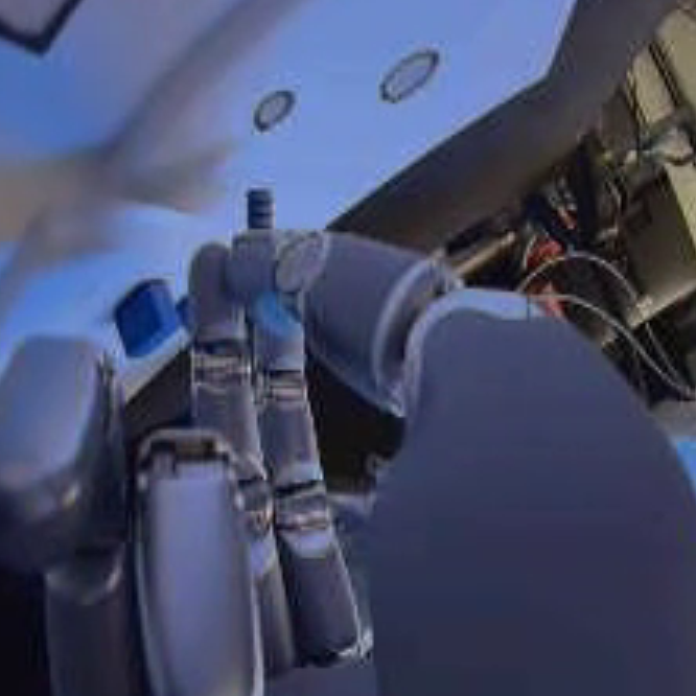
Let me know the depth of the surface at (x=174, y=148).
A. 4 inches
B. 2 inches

A.

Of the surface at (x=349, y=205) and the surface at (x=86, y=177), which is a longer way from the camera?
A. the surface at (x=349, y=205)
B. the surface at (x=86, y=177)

A.

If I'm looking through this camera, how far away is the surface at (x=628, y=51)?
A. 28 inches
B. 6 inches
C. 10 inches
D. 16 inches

C.

